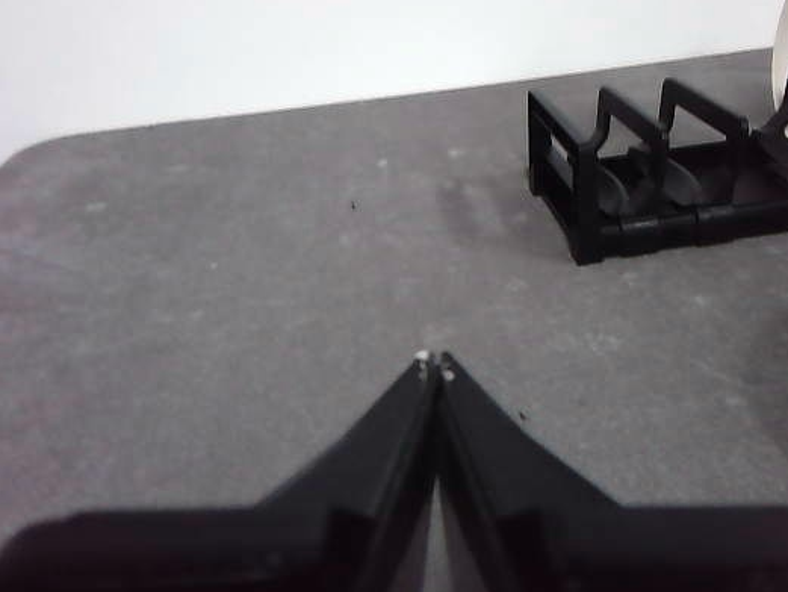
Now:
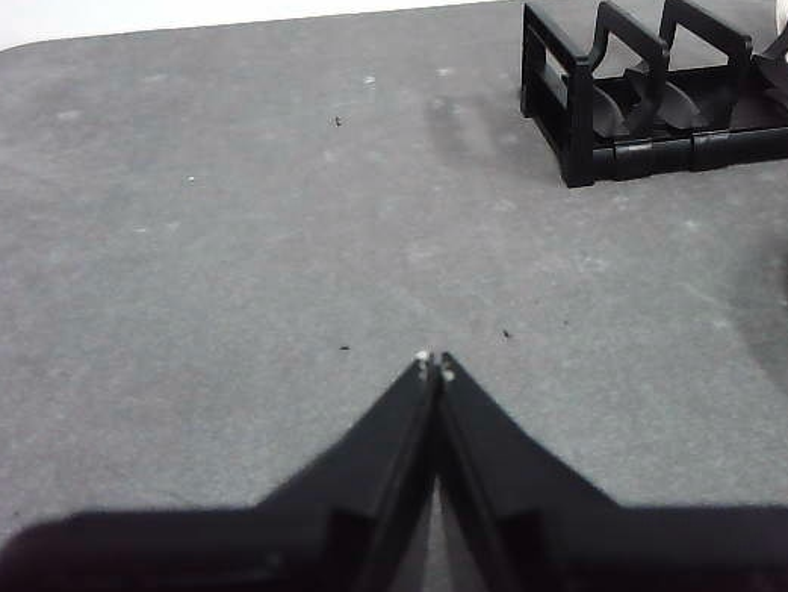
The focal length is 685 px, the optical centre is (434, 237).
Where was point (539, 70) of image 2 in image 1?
[545, 152]
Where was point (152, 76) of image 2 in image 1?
[175, 166]
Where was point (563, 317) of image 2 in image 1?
[577, 397]
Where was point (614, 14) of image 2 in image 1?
[614, 100]
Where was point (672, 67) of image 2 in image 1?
[673, 144]
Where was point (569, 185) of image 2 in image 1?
[579, 263]
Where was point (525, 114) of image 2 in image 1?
[534, 193]
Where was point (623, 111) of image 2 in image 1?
[628, 189]
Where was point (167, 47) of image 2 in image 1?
[190, 138]
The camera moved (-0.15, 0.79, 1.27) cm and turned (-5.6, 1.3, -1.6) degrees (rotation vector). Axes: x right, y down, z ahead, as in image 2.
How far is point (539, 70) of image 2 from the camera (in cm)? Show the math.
In image 1: (545, 152)
Lens distortion: small
With the camera's turn undone = (545, 152) rotated by (5.6, -1.3, 1.6) degrees = (534, 86)
Parallax in y = 86 - 70 = 16 px
Pixels from centre = 86 - 237 = -151 px
Depth = (focal length * move down - pixels from centre * move ahead) / parallax = (685 * 0.79 - (-151) * 1.27) / 16 = (541.15 - (-191.77)) / 16 = 732.92 / 16 = 45.8 cm
